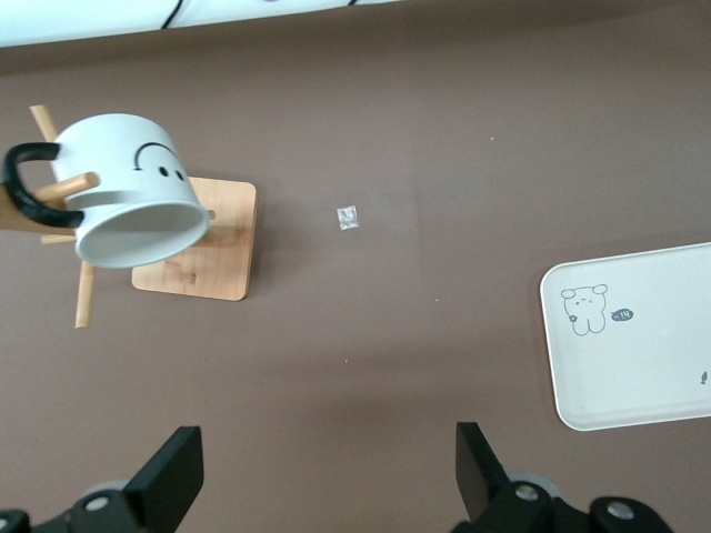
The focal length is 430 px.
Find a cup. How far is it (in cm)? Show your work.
Location: (144, 178)
Edges: (76, 123), (132, 267)
Span in the image = sqrt((132 - 76)**2 + (267 - 123)**2) = 155 px
Real span ~ 12.4 cm
Distance = focal length * real span / span in the image = 430 * 12.4 / 155 = 34.4 cm
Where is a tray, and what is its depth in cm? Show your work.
Location: (628, 317)
Edges: (623, 256), (644, 423)
Span in the image = sqrt((644 - 623)**2 + (423 - 256)**2) = 168 px
Real span ~ 22.0 cm
Distance = focal length * real span / span in the image = 430 * 22.0 / 168 = 56.3 cm
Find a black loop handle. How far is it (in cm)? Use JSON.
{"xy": [18, 154], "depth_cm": 27.8}
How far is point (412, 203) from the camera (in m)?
0.571
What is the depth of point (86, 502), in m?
0.104
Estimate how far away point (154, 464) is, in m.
0.122
